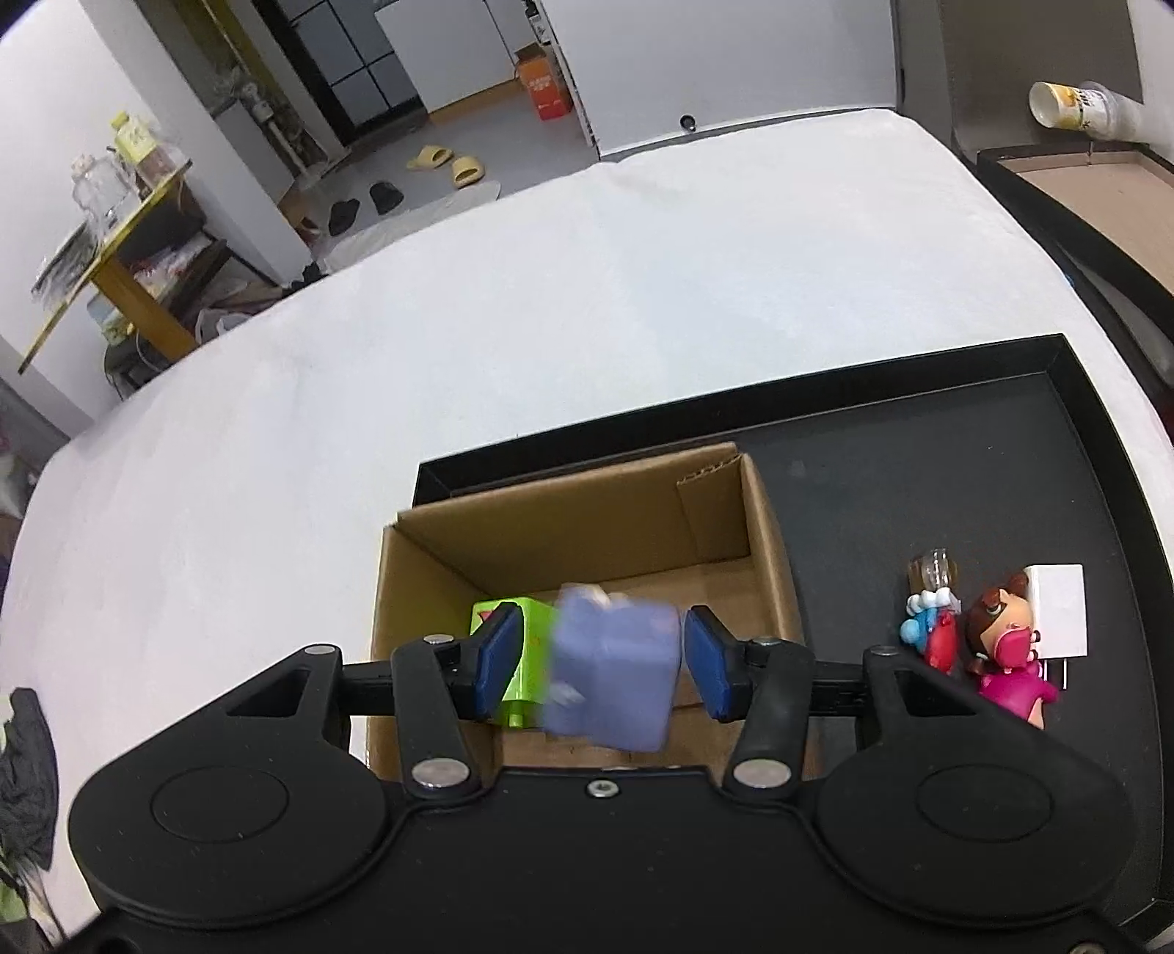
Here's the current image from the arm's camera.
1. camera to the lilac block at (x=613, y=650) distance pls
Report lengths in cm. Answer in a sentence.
The lilac block at (x=613, y=650) has a depth from the camera of 16.1 centimetres.
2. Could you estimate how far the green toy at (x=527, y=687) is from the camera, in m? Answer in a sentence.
The green toy at (x=527, y=687) lies at roughly 0.192 metres from the camera.
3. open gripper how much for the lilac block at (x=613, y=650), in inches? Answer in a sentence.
For the lilac block at (x=613, y=650), the width is 1.5 inches.
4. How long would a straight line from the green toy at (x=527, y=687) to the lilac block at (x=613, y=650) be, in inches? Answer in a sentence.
The 3D distance between the green toy at (x=527, y=687) and the lilac block at (x=613, y=650) comes to 2.0 inches.
